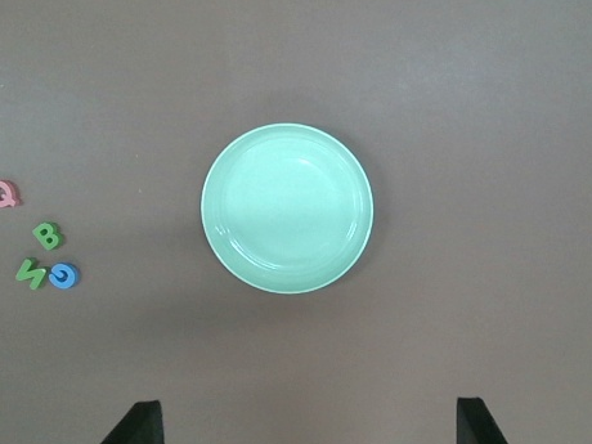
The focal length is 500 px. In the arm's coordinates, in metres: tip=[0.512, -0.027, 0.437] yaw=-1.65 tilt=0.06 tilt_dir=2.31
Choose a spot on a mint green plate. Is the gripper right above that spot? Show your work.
Mint green plate: pixel (286, 206)
Spot straight below the gripper: (345, 218)
Error right in the picture ≈ -0.071 m
Error up in the picture ≈ 0.014 m
Picture right, in the arm's axes = (cos(yaw), sin(yaw)) = (cos(-1.65), sin(-1.65)) = (-0.079, -0.997)
Picture up, in the arm's axes = (-sin(yaw), cos(yaw)) = (0.997, -0.079)
Move = error right · picture right + error up · picture up = -0.071 · (-0.079, -0.997) + 0.014 · (0.997, -0.079) = (0.020, 0.070) m
New position = tip + move = (0.512, -0.027) + (0.020, 0.070) = (0.532, 0.043) m
Distance to move = √(0.020² + 0.070²) = 0.073 m
Lined up (within 0.02 m)? 0.073 ≥ 0.02, so no
